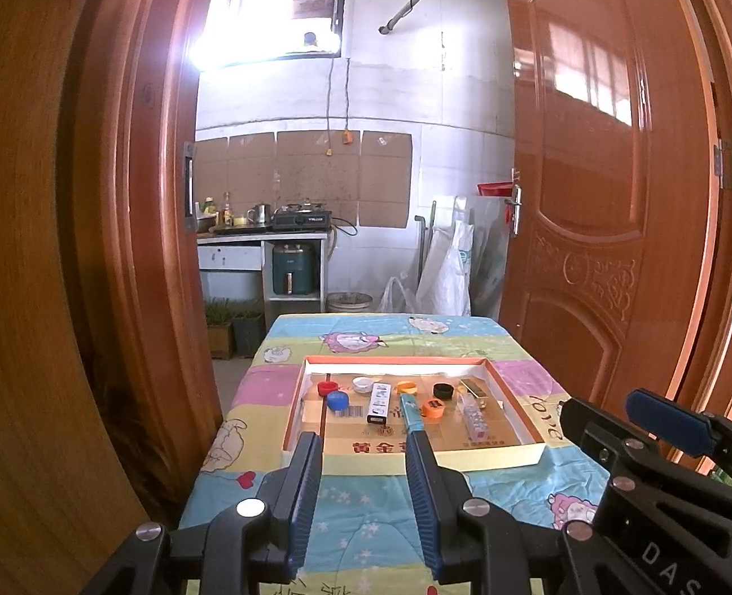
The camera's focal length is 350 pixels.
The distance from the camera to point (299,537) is 2.7 inches.
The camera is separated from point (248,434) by 15.1 inches.
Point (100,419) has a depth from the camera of 7.5 inches.
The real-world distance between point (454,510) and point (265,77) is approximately 102.1 inches.
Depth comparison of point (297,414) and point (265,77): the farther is point (265,77).
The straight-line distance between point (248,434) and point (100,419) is 8.5 inches.
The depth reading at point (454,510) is 2.8 inches.
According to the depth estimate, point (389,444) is 15.0 inches from the camera.
